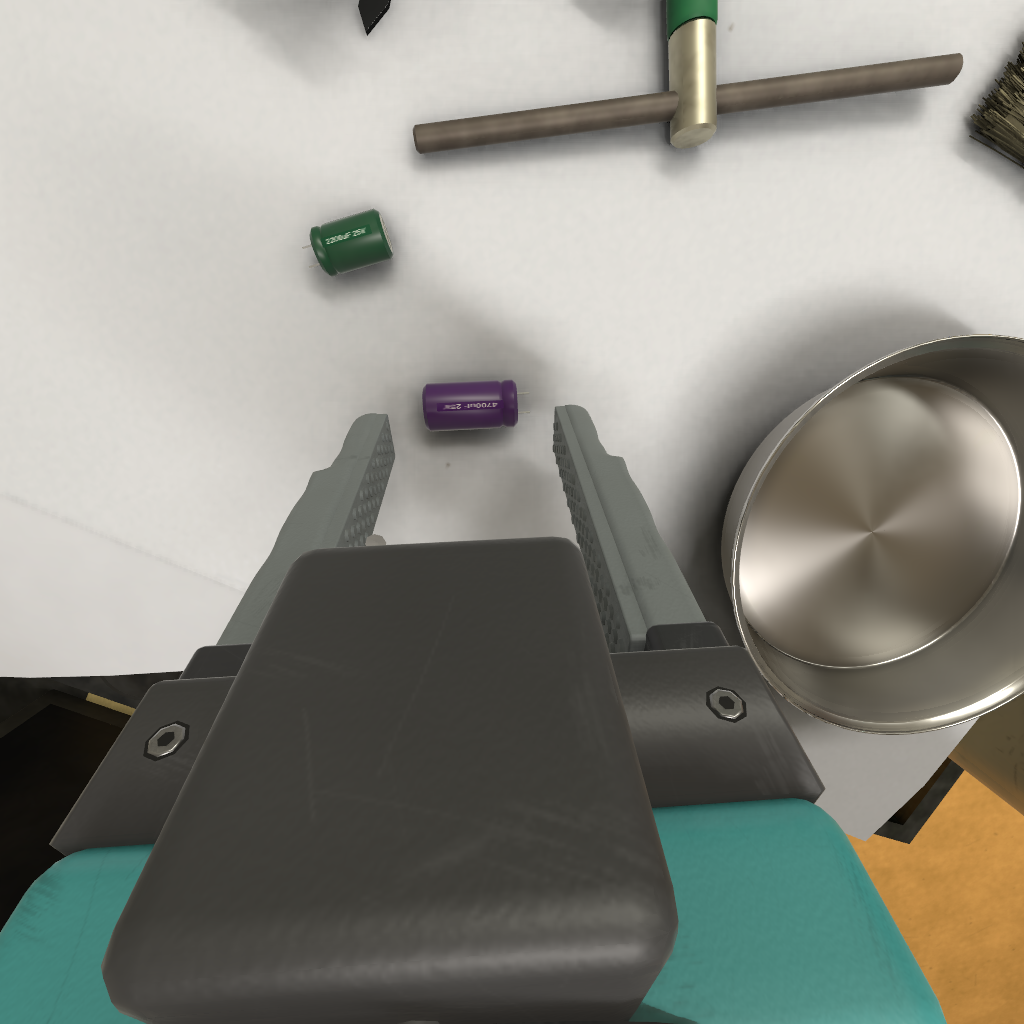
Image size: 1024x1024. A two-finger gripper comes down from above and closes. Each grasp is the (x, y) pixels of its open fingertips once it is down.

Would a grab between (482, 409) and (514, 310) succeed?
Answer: No

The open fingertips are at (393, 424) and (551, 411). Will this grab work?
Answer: Yes

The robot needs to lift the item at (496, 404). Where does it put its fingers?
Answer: [[468, 351], [472, 455]]

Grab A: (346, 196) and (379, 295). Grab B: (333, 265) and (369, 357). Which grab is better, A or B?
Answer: A

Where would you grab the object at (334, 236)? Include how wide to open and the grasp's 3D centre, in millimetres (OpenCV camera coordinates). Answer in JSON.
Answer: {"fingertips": [[338, 192], [374, 303]], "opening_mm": 38, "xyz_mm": [-57, -96, 174]}

